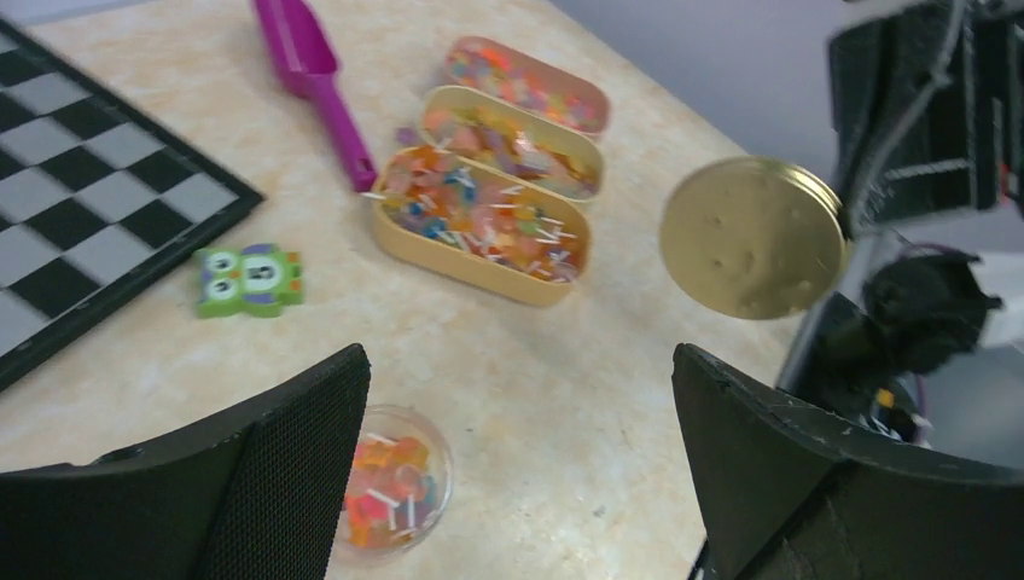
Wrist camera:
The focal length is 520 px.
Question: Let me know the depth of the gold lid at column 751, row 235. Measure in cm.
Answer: Close to 23.7 centimeters.

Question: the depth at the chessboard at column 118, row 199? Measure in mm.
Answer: Around 368 millimeters.

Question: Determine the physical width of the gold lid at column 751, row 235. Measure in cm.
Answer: Roughly 7.8 centimeters.

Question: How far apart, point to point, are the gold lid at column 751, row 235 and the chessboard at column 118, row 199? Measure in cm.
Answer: It comes to 41.5 centimeters.

